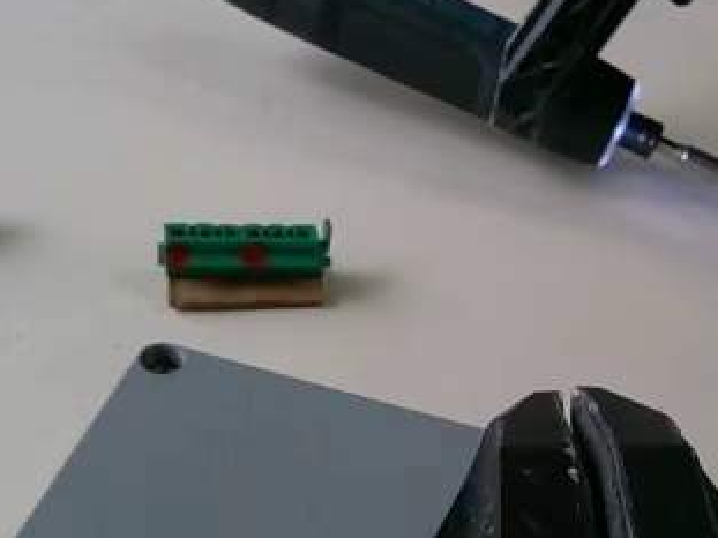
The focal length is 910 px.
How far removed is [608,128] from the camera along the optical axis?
12.93 inches

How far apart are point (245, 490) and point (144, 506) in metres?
0.016

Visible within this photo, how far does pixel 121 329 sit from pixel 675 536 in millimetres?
219

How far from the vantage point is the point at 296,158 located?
34.2cm

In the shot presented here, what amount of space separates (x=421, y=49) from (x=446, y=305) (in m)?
0.100

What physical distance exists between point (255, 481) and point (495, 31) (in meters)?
0.224

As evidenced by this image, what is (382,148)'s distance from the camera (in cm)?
35.8

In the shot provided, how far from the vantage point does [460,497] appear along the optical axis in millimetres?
75

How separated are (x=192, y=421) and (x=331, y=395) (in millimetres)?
26

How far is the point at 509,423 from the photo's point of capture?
8.1 cm

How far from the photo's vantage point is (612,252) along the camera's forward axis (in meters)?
0.330

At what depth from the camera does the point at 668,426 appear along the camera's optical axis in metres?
0.078

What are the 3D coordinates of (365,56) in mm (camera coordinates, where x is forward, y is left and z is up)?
(345, -4, 78)

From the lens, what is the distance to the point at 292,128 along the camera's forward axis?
0.359 metres

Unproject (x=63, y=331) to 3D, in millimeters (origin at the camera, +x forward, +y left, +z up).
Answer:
(260, 80, -18)

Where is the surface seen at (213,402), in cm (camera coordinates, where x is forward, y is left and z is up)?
(16.7, 2.6, -2.4)

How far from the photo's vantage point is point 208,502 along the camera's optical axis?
0.150 metres

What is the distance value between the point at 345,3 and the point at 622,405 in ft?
0.915
